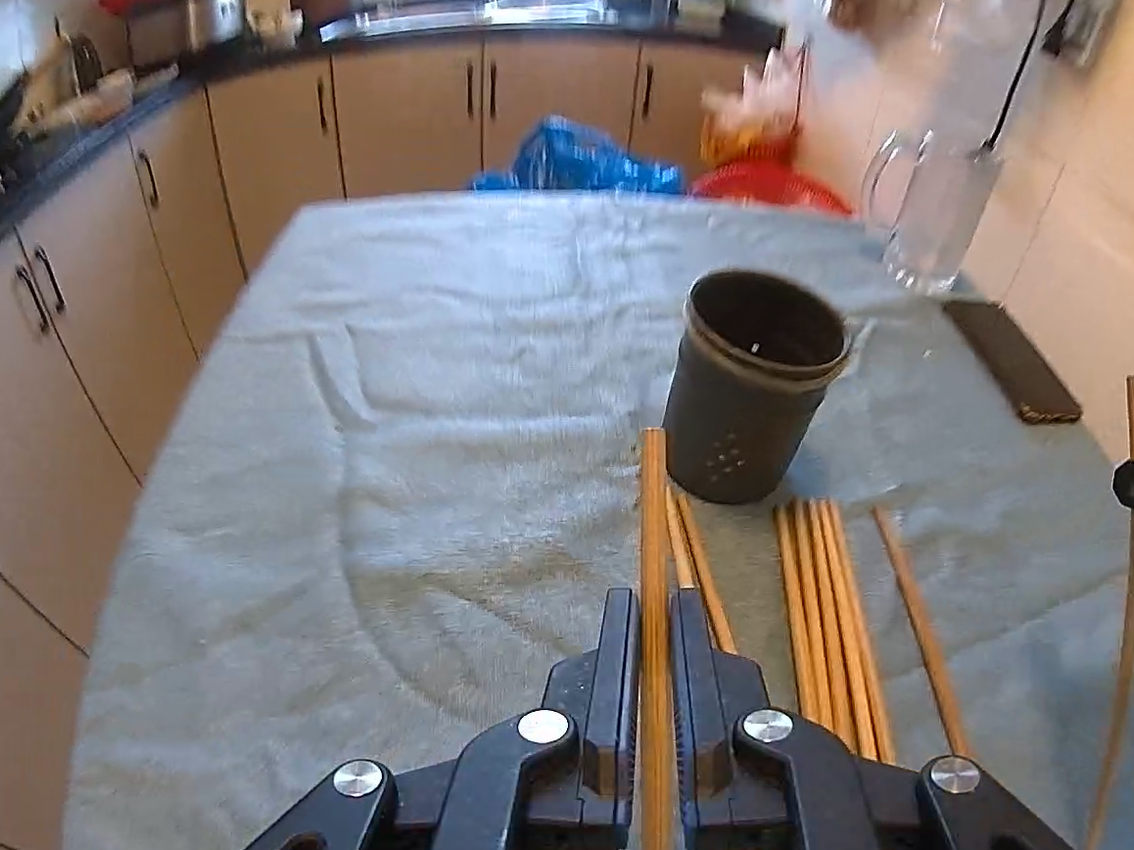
The dark utensil holder has a width of 7.4 centimetres.
The span of the dark utensil holder along its longest direction is 12.4 centimetres.
The estimated depth of the phone from the camera is 45.3 centimetres.
In terms of distance to the camera, between the counter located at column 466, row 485 and the dark utensil holder the larger belongs to the counter.
